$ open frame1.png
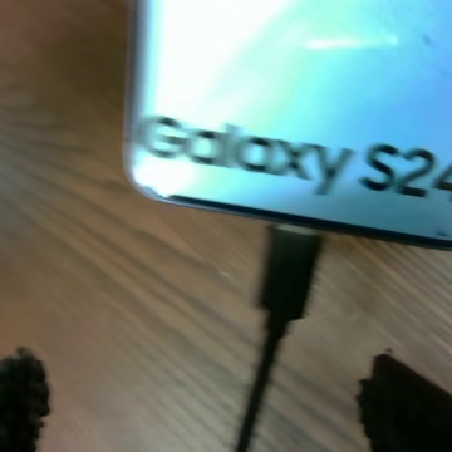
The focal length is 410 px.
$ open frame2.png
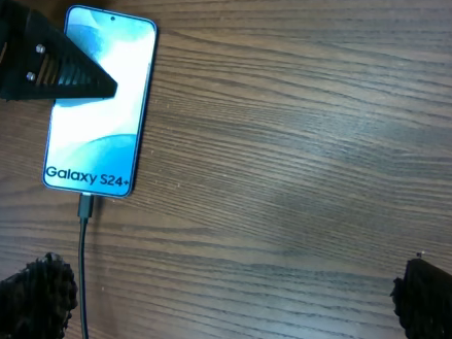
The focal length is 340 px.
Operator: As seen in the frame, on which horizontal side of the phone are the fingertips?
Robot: Right
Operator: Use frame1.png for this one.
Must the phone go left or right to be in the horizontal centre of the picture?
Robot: Left
